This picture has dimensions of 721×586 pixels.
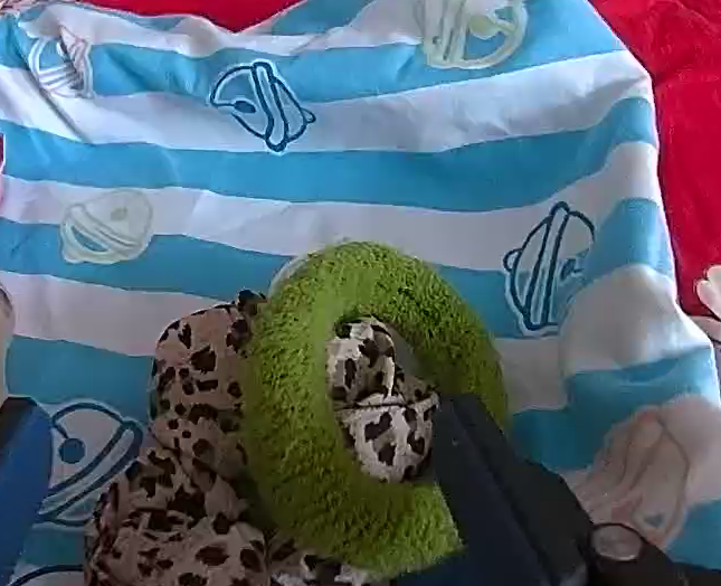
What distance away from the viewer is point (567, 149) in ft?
0.672

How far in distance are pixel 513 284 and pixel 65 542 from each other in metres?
0.144

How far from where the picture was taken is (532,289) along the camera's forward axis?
199 mm

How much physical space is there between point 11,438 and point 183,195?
0.480ft

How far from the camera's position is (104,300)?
0.664 ft

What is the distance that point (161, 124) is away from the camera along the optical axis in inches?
9.63

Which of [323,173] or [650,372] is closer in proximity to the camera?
[650,372]

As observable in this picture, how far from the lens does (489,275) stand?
20.6cm

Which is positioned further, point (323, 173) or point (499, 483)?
point (323, 173)

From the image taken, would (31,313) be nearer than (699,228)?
Yes

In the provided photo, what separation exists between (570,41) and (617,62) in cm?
1.7

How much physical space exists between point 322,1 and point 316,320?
145 mm

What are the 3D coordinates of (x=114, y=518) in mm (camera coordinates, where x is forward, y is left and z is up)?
(138, 52, -51)

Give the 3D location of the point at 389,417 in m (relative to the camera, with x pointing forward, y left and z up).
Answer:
(0.149, -0.007, -0.027)

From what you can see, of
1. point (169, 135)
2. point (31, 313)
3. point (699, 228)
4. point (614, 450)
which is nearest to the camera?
point (614, 450)

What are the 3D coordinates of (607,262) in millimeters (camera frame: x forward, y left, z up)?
(163, -61, 7)

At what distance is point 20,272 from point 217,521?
0.127m

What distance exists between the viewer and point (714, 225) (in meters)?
0.223

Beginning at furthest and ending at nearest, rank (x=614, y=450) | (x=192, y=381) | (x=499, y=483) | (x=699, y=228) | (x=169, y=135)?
(x=169, y=135)
(x=699, y=228)
(x=192, y=381)
(x=614, y=450)
(x=499, y=483)

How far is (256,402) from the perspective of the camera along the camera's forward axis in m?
0.132

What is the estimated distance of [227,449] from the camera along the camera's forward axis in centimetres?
14.8

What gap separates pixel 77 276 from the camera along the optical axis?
208mm

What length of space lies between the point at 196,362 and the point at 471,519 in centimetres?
8.3
